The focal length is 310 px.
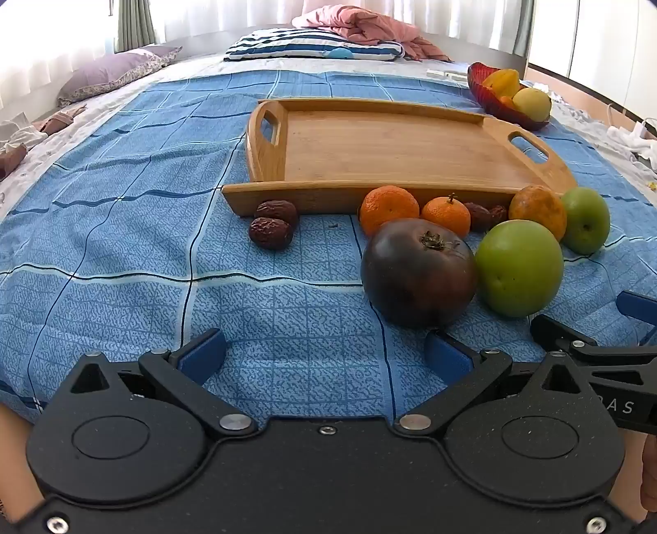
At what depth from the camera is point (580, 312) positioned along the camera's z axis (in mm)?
156

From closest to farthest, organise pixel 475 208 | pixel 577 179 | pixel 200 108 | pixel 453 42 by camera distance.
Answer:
pixel 475 208
pixel 577 179
pixel 200 108
pixel 453 42

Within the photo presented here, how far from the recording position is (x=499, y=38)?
126.5 centimetres

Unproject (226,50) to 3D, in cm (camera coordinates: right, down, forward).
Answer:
(-55.3, -114.0, 132.5)

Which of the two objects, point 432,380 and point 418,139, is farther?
point 418,139

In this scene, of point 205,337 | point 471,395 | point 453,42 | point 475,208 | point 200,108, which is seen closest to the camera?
point 471,395

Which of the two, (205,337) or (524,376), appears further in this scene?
(205,337)

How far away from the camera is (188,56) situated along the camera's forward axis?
1.307m

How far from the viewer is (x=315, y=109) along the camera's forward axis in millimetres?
387

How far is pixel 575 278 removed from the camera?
7.07 inches

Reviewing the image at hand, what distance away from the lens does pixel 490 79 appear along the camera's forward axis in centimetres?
51.4

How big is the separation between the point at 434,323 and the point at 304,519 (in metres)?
0.119

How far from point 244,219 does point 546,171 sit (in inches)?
13.31

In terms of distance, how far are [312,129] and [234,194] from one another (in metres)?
0.174

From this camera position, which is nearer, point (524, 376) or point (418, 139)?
point (524, 376)

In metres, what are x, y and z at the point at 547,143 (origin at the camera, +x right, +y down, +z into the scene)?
(0.411, -0.216, 0.432)

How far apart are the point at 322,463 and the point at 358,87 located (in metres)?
0.619

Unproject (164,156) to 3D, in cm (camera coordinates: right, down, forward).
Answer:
(-18.3, -11.5, 29.6)

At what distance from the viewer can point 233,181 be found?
25.5 cm

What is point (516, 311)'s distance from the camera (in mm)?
146

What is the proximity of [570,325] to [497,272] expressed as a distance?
0.078m

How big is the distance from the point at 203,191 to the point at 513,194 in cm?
26.4

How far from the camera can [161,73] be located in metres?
0.909
